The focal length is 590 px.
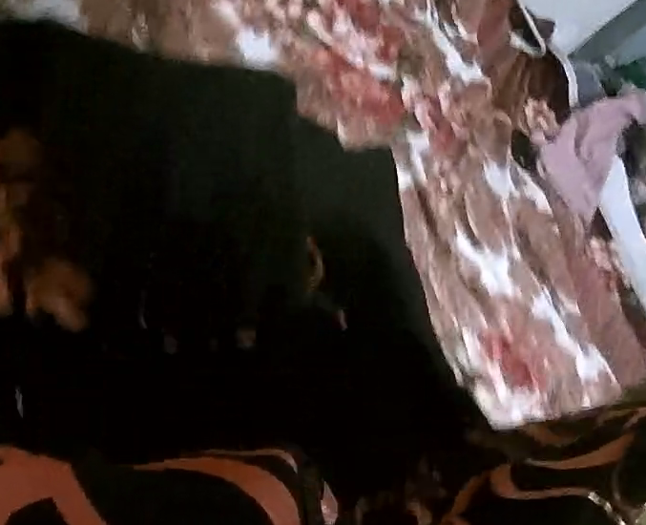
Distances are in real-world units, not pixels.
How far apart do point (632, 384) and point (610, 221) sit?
37.7cm

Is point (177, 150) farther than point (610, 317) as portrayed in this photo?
No

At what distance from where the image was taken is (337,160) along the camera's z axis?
0.607m

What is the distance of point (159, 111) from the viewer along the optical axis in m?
0.494

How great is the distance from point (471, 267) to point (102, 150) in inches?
19.32

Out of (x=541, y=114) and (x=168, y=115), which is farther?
(x=541, y=114)

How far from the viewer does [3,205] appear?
36.1cm

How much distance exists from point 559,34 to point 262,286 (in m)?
1.250

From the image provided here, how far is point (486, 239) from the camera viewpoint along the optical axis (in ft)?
2.687

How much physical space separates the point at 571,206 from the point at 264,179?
0.825 metres

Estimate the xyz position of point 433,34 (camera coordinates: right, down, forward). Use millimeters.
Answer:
(208, -423, 1018)

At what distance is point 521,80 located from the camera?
1.181 metres

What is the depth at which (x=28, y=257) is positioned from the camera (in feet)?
1.173

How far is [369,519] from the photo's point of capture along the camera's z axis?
0.406 metres

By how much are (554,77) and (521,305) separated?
0.696 m

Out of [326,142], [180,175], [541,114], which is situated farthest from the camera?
[541,114]

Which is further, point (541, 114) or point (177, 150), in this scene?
point (541, 114)

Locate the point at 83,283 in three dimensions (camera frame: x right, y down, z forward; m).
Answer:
(-0.162, 0.012, 0.377)

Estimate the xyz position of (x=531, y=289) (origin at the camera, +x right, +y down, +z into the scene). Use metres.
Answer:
(0.314, 0.034, 0.844)

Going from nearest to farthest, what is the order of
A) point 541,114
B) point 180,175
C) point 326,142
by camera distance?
1. point 180,175
2. point 326,142
3. point 541,114

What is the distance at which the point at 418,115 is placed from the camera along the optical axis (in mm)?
871

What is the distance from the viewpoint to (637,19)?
1274 mm

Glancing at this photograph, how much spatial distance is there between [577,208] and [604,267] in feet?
0.436
